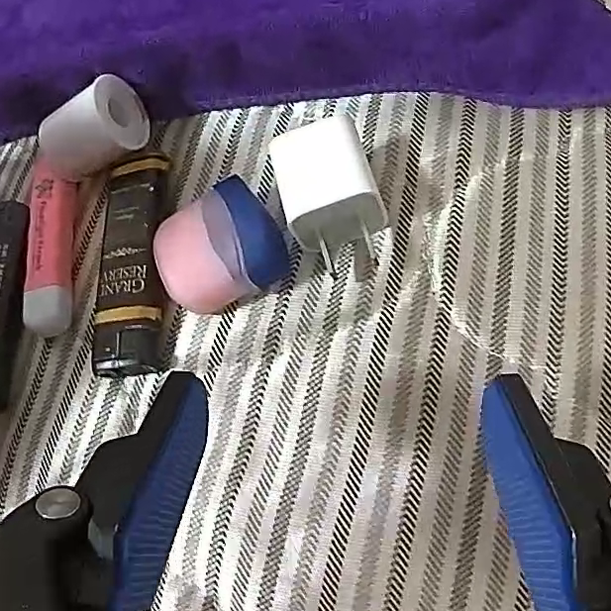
the white charger real width (mm) = 27
the white charger z-depth (mm) = 166
